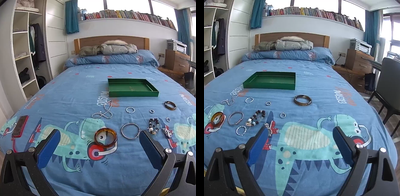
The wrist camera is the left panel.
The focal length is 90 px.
Prompt: Distance of the pillow at (113, 48) from the lens (centimetres)?
Response: 129.2 cm.

Prompt: Depth reading at the watch at (167, 133) (centimetres)?
Response: 25.2 cm.

Prompt: How far do you reckon the empty green tray at (132, 94) is from the spot at pixel (133, 158) (centimetres)?
Response: 33.7 cm.

Prompt: I'm wondering how far the pillow at (113, 48) is from the spot at pixel (177, 122). I need it in centimetres.
Response: 134.1 cm.

Prompt: How far is the spot at pixel (128, 47) away from the watch at (167, 133) (centimetres)?
Response: 146.0 cm.

Prompt: The spot at pixel (62, 41) is how far from the spot at pixel (103, 91) (centimetres)?
Response: 174.6 cm.

Prompt: I want to know how far the spot at pixel (133, 158) is from the camera. I need it in centimetres.
Response: 21.5 cm.

Prompt: the depth at the spot at pixel (103, 91) (centimetres)?
Response: 56.6 cm.

